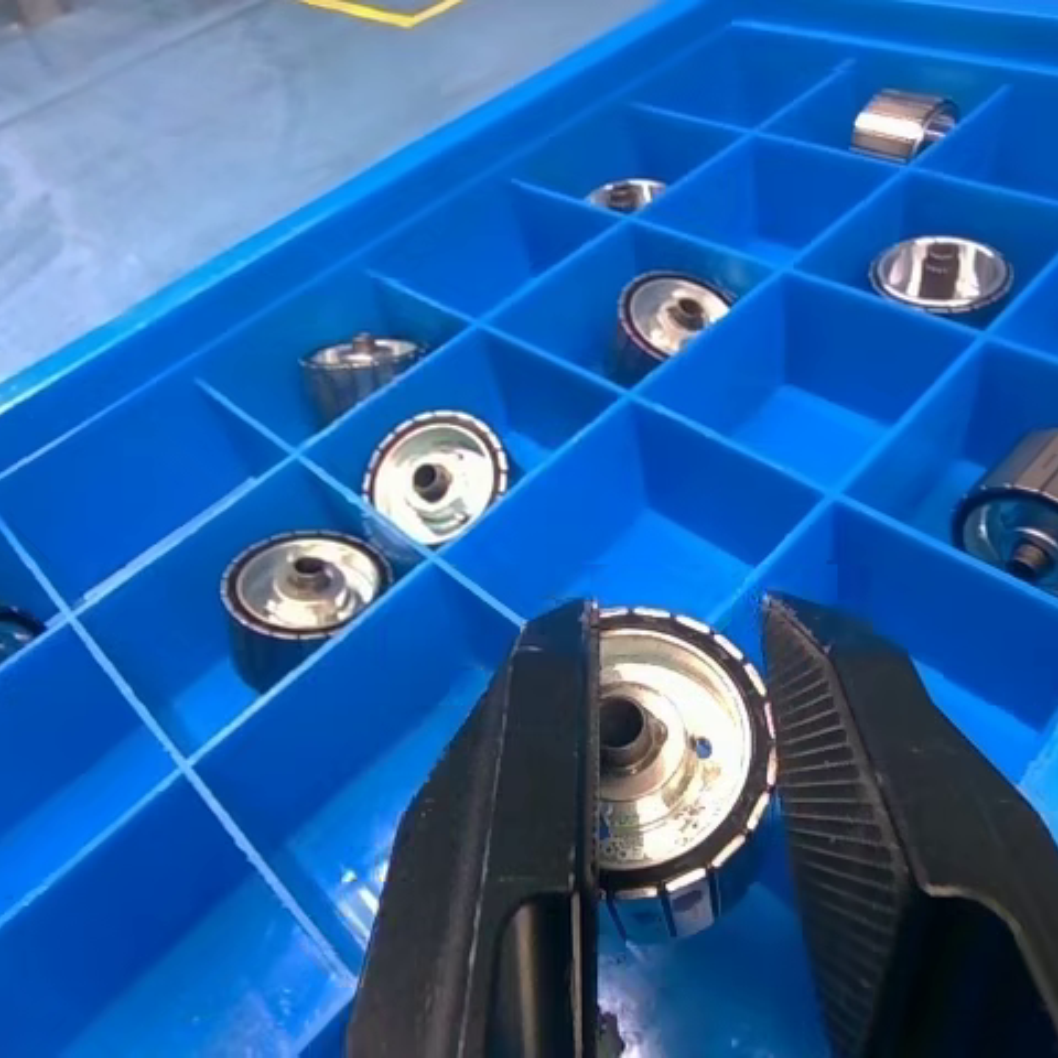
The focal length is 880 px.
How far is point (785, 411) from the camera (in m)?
0.224
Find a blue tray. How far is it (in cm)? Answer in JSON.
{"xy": [137, 849], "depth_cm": 14.5}
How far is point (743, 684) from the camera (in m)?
0.103
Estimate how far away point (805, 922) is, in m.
0.081
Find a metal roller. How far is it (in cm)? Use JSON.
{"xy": [686, 717], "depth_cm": 10.2}
